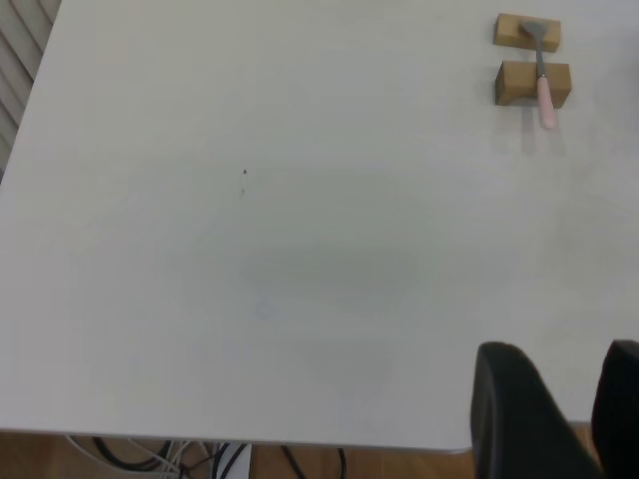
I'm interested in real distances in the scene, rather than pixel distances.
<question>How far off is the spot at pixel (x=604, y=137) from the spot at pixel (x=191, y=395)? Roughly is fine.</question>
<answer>roughly 43 cm</answer>
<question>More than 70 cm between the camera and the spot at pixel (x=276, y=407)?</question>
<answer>no</answer>
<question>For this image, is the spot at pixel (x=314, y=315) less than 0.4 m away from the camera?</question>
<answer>no</answer>
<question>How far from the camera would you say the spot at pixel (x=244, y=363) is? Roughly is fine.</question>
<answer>roughly 48 cm</answer>
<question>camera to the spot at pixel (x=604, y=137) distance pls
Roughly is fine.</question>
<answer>roughly 57 cm</answer>
